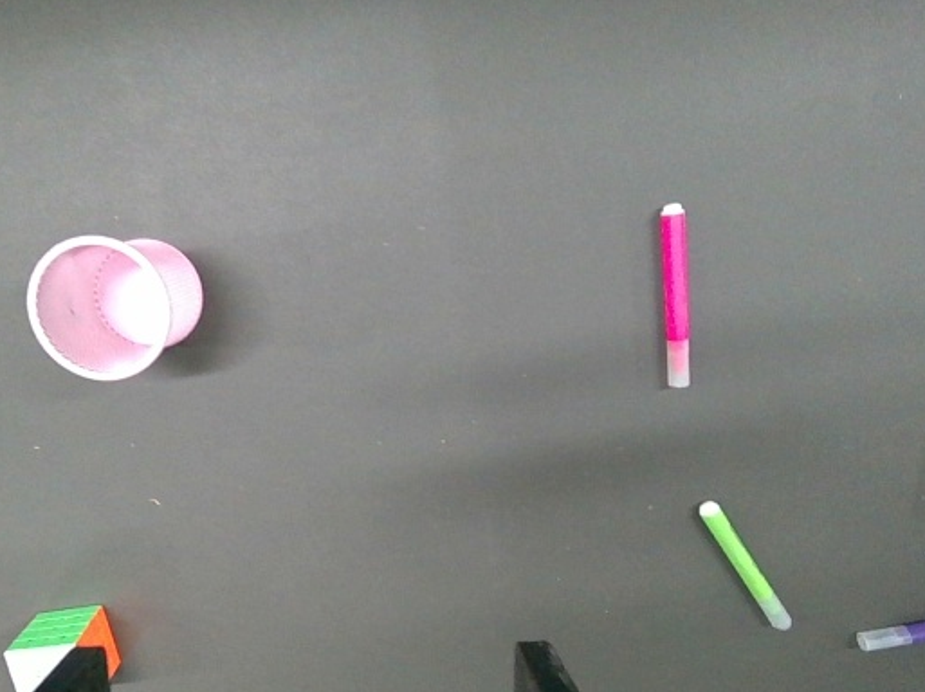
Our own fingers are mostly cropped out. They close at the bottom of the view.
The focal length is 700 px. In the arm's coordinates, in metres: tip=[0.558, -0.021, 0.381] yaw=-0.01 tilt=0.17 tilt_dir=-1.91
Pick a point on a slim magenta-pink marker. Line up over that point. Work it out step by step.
Slim magenta-pink marker: pixel (675, 247)
Spot straight below the gripper: (372, 383)
Error right in the image ≈ 0.216 m
Error up in the image ≈ 0.097 m
Image right, in the arm's axes = (cos(yaw), sin(yaw)) = (cos(-0.01), sin(-0.01)) = (1.000, -0.010)
Image up, in the arm's axes = (-sin(yaw), cos(yaw)) = (0.010, 1.000)
Move = error right × image right + error up × image up = 0.216 × (1.000, -0.010) + 0.097 × (0.010, 1.000) = (0.217, 0.095) m
Target = tip + move = (0.558, -0.021) + (0.217, 0.095) = (0.775, 0.074) m
Length of the move = √(0.217² + 0.095²) = 0.237 m
Lined up already (within 0.02 m)? 0.237 ≥ 0.02, so no
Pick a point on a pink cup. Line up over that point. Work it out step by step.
Pink cup: pixel (110, 301)
Spot straight below the gripper: (372, 383)
Error right in the image ≈ -0.186 m
Error up in the image ≈ 0.068 m
Image right, in the arm's axes = (cos(yaw), sin(yaw)) = (cos(-0.01), sin(-0.01)) = (1.000, -0.010)
Image up, in the arm's axes = (-sin(yaw), cos(yaw)) = (0.010, 1.000)
Move = error right × image right + error up × image up = -0.186 × (1.000, -0.010) + 0.068 × (0.010, 1.000) = (-0.185, 0.070) m
Target = tip + move = (0.558, -0.021) + (-0.185, 0.070) = (0.373, 0.049) m
Length of the move = √((-0.185)² + 0.070²) = 0.198 m
Lined up already (within 0.02 m)? 0.198 ≥ 0.02, so no
